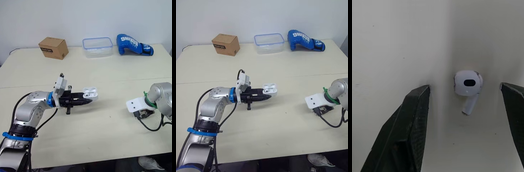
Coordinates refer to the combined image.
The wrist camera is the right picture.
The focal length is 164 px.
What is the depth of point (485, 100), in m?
0.106
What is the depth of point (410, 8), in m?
0.088
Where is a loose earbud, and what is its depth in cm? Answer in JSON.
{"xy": [467, 84], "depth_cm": 9.8}
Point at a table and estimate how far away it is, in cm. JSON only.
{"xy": [382, 22], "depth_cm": 9.0}
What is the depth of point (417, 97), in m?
0.078
